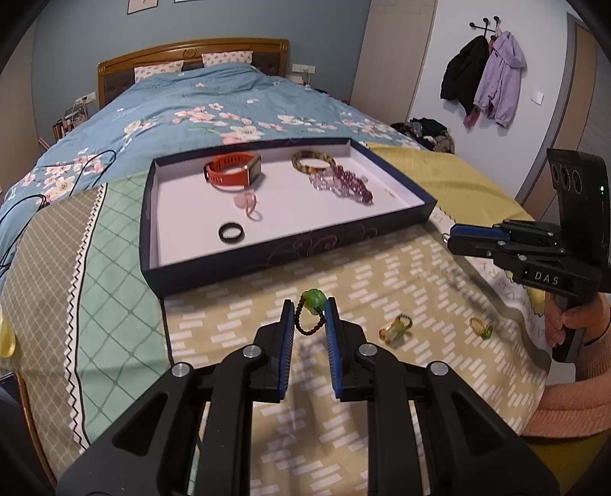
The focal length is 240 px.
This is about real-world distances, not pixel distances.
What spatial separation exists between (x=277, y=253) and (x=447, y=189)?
13.38 inches

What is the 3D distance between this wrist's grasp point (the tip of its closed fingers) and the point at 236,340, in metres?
0.052

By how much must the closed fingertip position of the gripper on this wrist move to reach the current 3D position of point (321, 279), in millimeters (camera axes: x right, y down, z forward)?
(10, -8, 52)

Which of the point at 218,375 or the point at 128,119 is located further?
the point at 128,119

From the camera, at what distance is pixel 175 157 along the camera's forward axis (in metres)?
0.245

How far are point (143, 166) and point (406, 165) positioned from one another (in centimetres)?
51.7

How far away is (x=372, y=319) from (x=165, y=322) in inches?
5.82

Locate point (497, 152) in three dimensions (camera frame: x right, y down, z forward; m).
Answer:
(1.300, -0.645, 1.125)

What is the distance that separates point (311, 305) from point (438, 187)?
338 mm

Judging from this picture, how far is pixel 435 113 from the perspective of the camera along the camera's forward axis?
4.912 feet

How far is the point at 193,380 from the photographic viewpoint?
0.208 ft

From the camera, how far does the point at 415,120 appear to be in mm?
1515

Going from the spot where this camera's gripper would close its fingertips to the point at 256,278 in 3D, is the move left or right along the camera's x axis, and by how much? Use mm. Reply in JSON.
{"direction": "left", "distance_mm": 39}

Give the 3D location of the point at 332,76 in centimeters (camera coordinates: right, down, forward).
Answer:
(26.5, -185.6, 208.9)

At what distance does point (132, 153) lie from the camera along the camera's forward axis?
0.398 meters

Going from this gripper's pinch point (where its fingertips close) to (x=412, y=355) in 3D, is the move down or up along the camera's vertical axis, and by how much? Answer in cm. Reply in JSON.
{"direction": "down", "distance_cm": 4.4}

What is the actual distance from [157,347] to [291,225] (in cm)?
15.7

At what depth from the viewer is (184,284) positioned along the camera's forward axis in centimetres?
14.8

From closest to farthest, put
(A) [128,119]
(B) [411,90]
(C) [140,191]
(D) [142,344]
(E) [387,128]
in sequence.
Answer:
(D) [142,344], (C) [140,191], (A) [128,119], (E) [387,128], (B) [411,90]

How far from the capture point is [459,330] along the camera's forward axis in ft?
0.529

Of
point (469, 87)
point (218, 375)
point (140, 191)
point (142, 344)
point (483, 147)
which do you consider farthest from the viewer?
point (483, 147)

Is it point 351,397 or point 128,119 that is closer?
point 351,397

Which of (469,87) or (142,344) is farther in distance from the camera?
(469,87)

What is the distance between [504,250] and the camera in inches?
5.26

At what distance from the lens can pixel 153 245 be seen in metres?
0.163

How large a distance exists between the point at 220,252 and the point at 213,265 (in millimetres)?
12

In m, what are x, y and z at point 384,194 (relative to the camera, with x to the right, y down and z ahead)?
(0.101, -0.068, 0.294)
